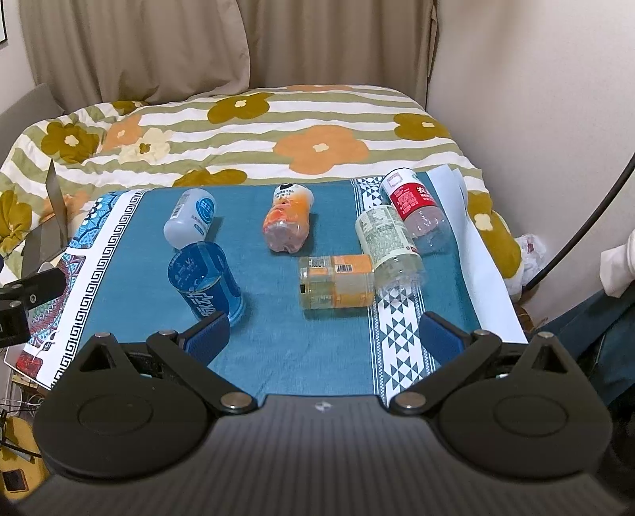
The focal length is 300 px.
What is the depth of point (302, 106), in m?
1.032
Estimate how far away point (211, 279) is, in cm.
32.7
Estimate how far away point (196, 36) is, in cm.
101.2
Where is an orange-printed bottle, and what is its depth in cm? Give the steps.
Location: (331, 282)
Opposite edges: (299, 283), (374, 280)
Span in pixels = sqrt((374 - 299)^2 + (283 - 280)^2) = 75 px
Actual span ≈ 7.5 cm
Depth = focal length * actual span / span in pixels = 300 * 7.5 / 75 = 30.0 cm
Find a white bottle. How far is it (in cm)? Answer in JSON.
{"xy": [188, 222], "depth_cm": 35.3}
